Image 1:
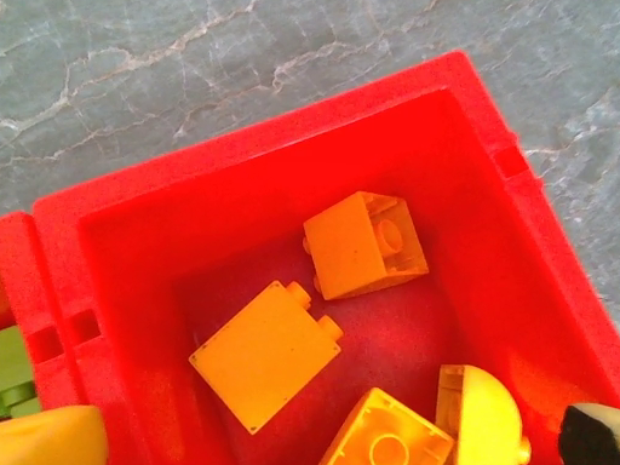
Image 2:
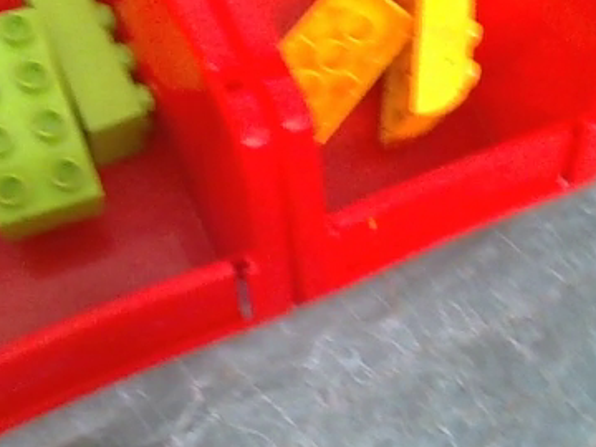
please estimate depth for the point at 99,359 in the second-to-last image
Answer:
About 106 mm
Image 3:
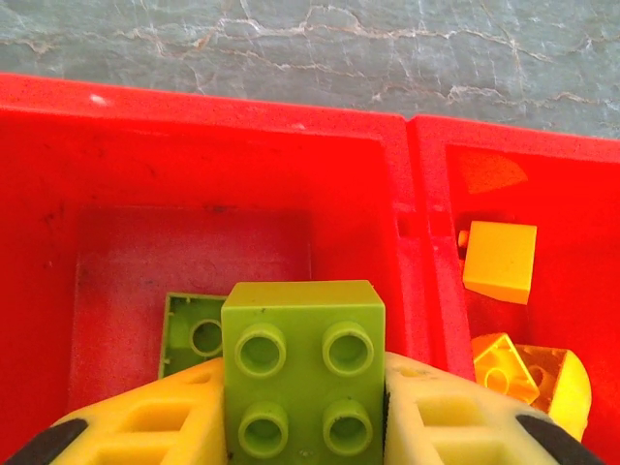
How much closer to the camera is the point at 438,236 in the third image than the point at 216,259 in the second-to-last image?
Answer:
122 mm
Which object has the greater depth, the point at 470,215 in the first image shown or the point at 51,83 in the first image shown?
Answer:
The point at 51,83 in the first image shown
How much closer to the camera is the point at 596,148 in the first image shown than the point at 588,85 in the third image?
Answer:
50 mm
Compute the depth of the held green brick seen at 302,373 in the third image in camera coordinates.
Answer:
About 75 mm
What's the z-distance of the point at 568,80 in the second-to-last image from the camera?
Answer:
About 232 mm
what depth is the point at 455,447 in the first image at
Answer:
About 146 mm
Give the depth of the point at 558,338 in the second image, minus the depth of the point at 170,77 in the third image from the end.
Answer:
39 mm
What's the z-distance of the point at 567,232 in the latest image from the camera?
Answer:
About 178 mm
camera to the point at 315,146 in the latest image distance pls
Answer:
About 111 mm
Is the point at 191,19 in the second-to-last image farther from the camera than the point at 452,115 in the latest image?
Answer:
Nope
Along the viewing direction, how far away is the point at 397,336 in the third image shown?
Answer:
About 103 mm
